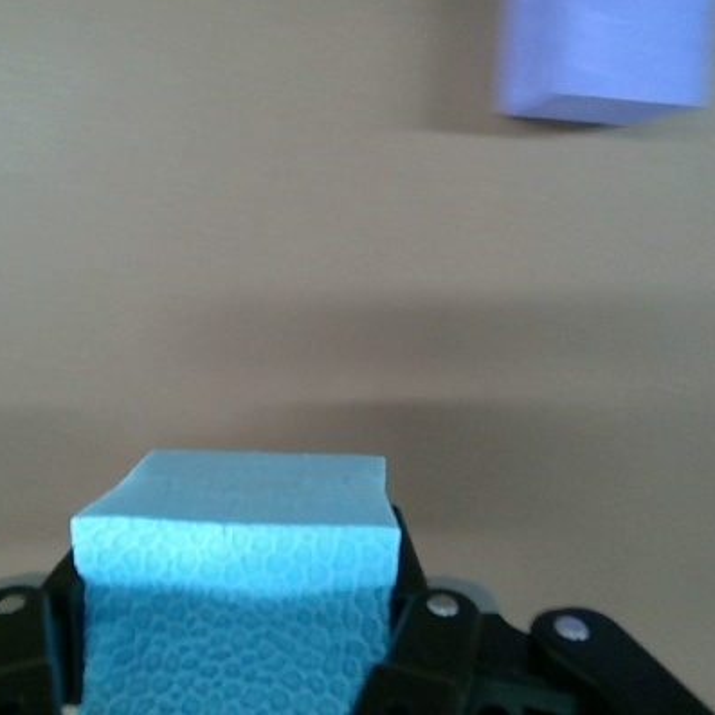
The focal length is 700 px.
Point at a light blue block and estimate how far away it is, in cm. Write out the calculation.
Pixel: (238, 571)
Edges: (85, 583), (395, 583)
Span in the image = 395 − 85 = 310 px
Actual span ≈ 5.7 cm
Distance = focal length × actual span / span in the image = 700 × 5.7 / 310 = 12.9 cm
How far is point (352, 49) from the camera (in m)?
0.314
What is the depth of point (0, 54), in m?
0.305
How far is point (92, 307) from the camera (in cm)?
31.8
